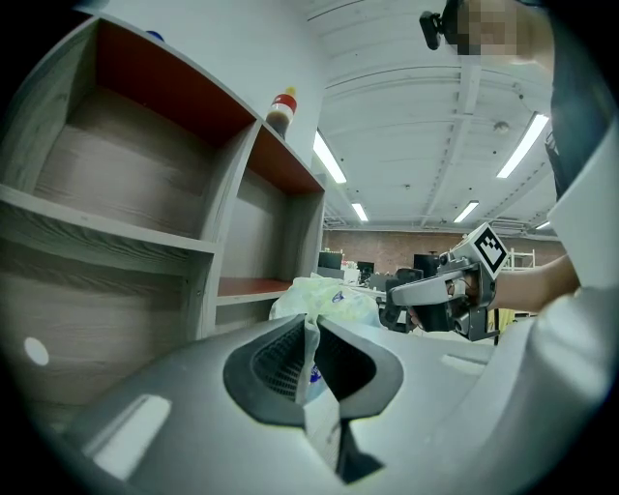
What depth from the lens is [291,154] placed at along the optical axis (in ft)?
0.88

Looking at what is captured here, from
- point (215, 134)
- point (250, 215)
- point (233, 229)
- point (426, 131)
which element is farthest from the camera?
point (426, 131)

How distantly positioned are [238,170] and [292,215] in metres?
0.27

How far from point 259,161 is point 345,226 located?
16.380 ft

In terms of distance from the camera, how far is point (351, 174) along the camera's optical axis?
274.2 centimetres

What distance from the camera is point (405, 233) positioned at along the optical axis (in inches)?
172.47

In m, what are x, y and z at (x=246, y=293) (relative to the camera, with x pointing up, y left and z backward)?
(-0.076, 0.096, -0.208)

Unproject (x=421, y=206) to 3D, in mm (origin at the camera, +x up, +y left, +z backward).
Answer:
(1008, -2999, -3268)

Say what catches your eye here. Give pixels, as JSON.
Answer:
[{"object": "pack", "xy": [324, 296]}]

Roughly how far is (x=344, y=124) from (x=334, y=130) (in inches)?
7.26

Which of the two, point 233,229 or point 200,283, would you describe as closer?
point 200,283

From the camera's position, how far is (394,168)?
227.9 cm

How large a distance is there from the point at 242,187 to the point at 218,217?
0.19m

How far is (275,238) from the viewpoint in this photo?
1.400ft

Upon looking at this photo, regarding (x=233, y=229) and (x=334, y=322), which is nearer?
(x=334, y=322)

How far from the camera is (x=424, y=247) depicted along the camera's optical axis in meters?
4.03

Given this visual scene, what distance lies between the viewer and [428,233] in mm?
4028

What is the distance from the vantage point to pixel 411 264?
412.0cm
